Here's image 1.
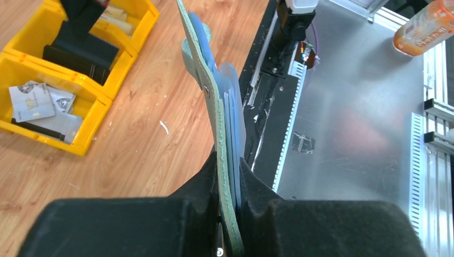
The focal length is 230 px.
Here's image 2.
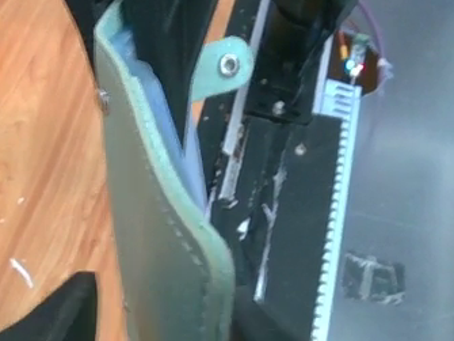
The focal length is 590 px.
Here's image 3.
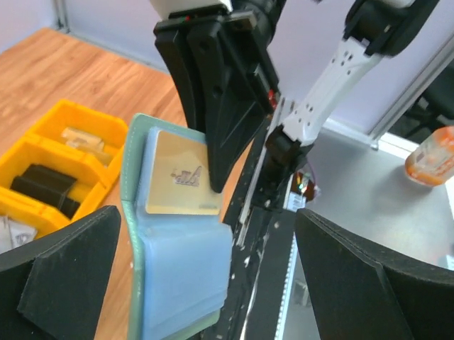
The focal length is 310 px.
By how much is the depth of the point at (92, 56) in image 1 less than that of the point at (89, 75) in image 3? 396 mm.
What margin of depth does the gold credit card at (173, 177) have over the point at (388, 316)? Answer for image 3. 134 mm.
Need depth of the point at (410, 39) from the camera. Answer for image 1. 676 mm.
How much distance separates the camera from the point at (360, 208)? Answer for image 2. 586 mm.
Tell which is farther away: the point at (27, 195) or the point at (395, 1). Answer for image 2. The point at (395, 1).
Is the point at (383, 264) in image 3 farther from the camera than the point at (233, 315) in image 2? No.
